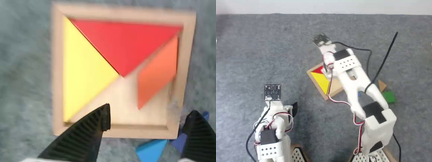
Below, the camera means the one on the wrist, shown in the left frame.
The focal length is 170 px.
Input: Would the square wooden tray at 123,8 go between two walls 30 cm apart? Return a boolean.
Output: True
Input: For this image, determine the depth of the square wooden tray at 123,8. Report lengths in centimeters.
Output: 15.0 cm.
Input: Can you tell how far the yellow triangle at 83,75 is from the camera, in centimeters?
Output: 16.2 cm.
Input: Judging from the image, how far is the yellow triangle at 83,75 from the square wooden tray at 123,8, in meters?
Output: 0.071 m.
